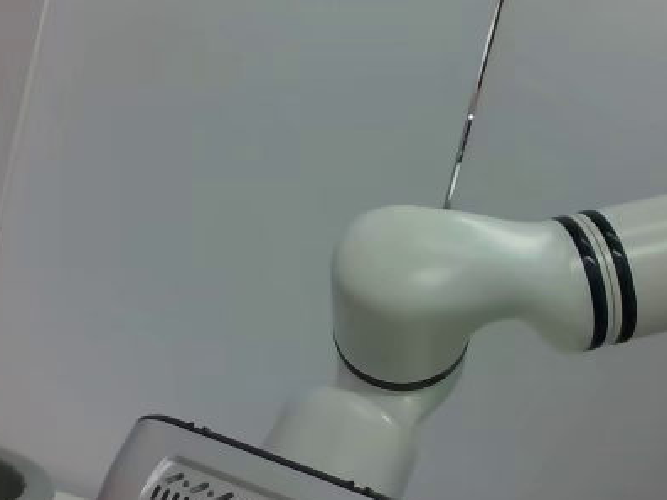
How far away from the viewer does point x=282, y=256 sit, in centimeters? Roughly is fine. About 87 centimeters
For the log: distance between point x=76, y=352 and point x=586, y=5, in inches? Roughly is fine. About 20 inches
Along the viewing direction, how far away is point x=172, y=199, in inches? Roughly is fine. About 35 inches
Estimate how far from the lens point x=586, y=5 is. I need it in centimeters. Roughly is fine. About 84 centimeters
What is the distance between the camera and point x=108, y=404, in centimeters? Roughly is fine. About 89 centimeters
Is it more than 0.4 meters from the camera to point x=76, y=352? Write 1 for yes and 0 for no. 1
